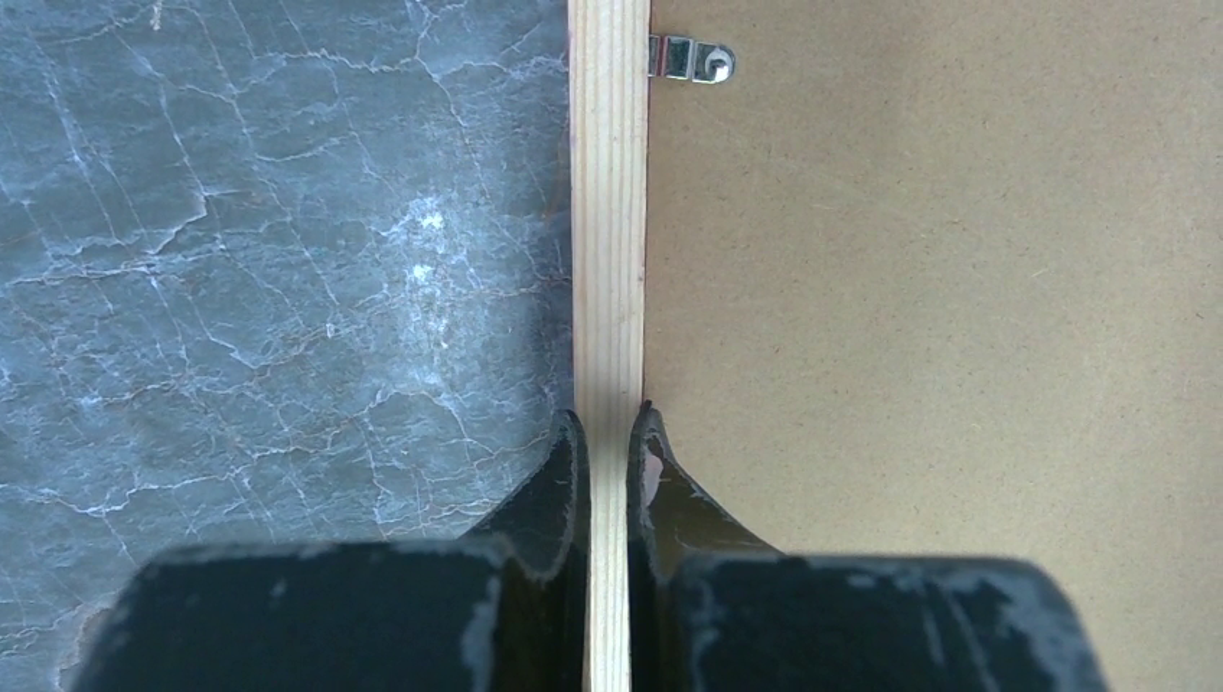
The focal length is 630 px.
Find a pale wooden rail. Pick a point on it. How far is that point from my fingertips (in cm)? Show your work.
Where the fingertips would meet: at (613, 426), depth ≈ 14.9 cm
Pale wooden rail: at (607, 216), depth ≈ 12.6 cm
Forward = object depth − fingertip depth = 12.6 − 14.9 = -2.3 cm
Right of the fingertips ≈ -0.1 cm
Down from the fingertips ≈ -4.5 cm
Straight-line distance = √(forward² + right² + down²) = √((-2.3)² + (-0.1)² + (-4.5)²) = 5.1 cm
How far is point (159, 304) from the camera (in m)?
0.14
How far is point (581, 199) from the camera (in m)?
0.13
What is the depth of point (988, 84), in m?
0.14
